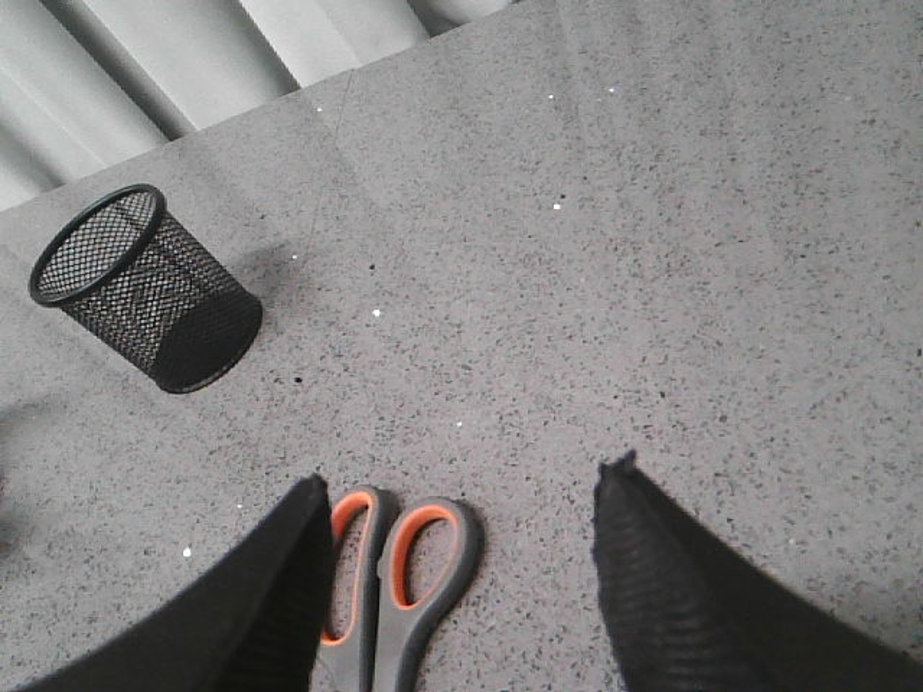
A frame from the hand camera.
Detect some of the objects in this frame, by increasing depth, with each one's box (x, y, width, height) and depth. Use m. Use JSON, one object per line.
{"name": "gray and orange scissors", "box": [317, 486, 166, 206], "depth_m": 0.274}
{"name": "black mesh pen holder", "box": [29, 185, 233, 209], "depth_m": 0.380}

